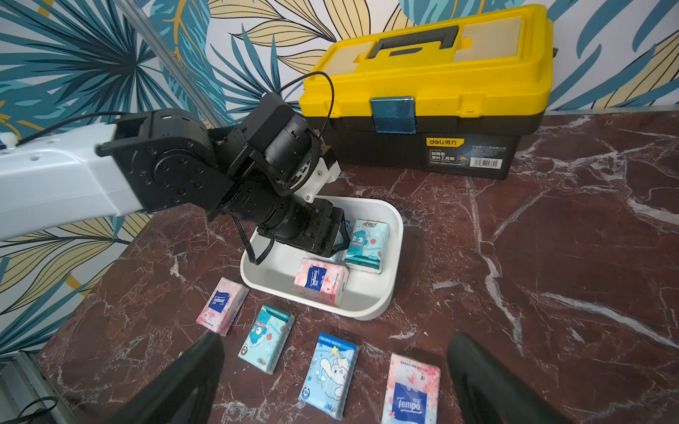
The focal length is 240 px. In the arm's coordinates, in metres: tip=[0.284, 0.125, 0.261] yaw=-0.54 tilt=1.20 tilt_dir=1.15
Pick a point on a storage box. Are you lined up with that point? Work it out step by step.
Storage box: pixel (366, 311)
Spot straight below the gripper: (395, 400)
Error right in the image ≈ -0.017 m
Error up in the image ≈ 0.075 m
Image right, in the arm's axes = (cos(yaw), sin(yaw)) = (cos(-0.54), sin(-0.54)) = (0.858, -0.514)
Image up, in the arm's axes = (-sin(yaw), cos(yaw)) = (0.514, 0.858)
Move = error right · image right + error up · image up = -0.017 · (0.858, -0.514) + 0.075 · (0.514, 0.858) = (0.024, 0.073) m
Target = tip + move = (0.284, 0.125) + (0.024, 0.073) = (0.308, 0.198) m
Length of the move = √(0.024² + 0.073²) = 0.077 m
Lined up (within 0.02 m)? 0.077 ≥ 0.02, so no
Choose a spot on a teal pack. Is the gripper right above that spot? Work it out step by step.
Teal pack: pixel (365, 244)
Spot straight below the gripper: (395, 400)
Error right in the image ≈ -0.016 m
Error up in the image ≈ 0.179 m
Image right, in the arm's axes = (cos(yaw), sin(yaw)) = (cos(-0.54), sin(-0.54)) = (0.858, -0.514)
Image up, in the arm's axes = (-sin(yaw), cos(yaw)) = (0.514, 0.858)
Move = error right · image right + error up · image up = -0.016 · (0.858, -0.514) + 0.179 · (0.514, 0.858) = (0.078, 0.162) m
Target = tip + move = (0.284, 0.125) + (0.078, 0.162) = (0.362, 0.287) m
Length of the move = √(0.078² + 0.162²) = 0.180 m
Lined up (within 0.02 m)? 0.180 ≥ 0.02, so no
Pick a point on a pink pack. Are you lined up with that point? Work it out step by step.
Pink pack: pixel (320, 281)
Spot straight below the gripper: (395, 400)
Error right in the image ≈ -0.088 m
Error up in the image ≈ 0.134 m
Image right, in the arm's axes = (cos(yaw), sin(yaw)) = (cos(-0.54), sin(-0.54)) = (0.858, -0.514)
Image up, in the arm's axes = (-sin(yaw), cos(yaw)) = (0.514, 0.858)
Move = error right · image right + error up · image up = -0.088 · (0.858, -0.514) + 0.134 · (0.514, 0.858) = (-0.007, 0.160) m
Target = tip + move = (0.284, 0.125) + (-0.007, 0.160) = (0.277, 0.285) m
Length of the move = √((-0.007)² + 0.160²) = 0.160 m
Lined up (within 0.02 m)? 0.160 ≥ 0.02, so no
